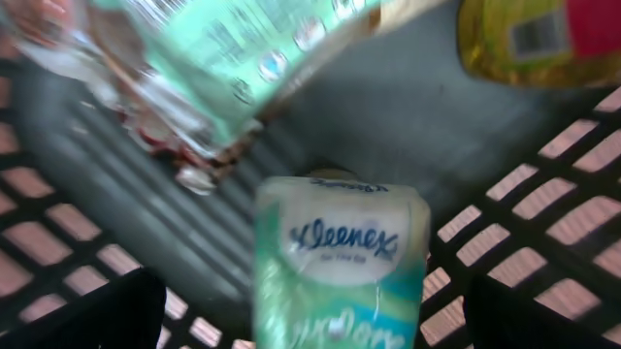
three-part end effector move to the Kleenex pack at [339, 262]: Right by 0.9 cm, up by 1.1 cm, back by 0.2 cm
